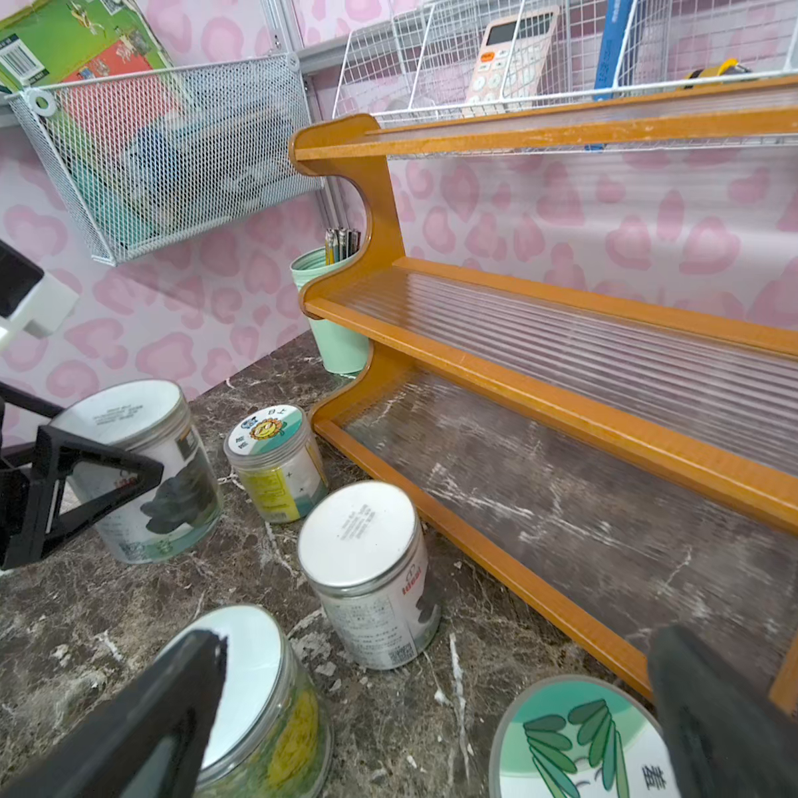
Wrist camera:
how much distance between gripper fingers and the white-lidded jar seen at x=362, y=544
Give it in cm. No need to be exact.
21 cm
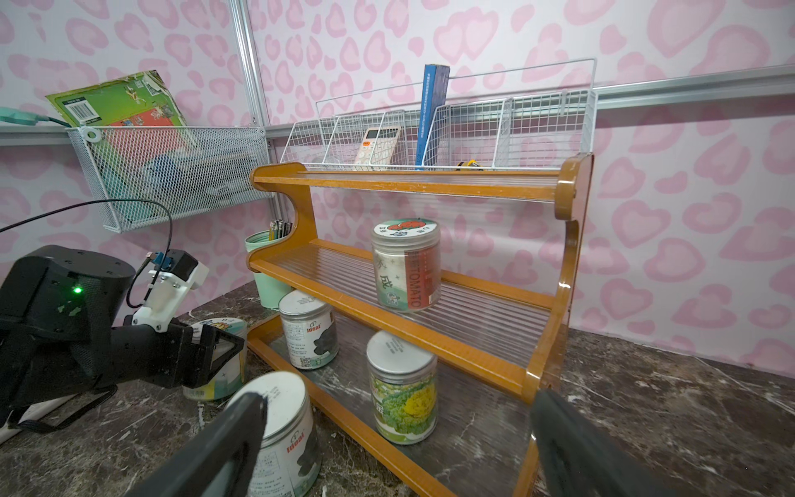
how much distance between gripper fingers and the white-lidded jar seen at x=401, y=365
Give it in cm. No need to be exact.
22 cm
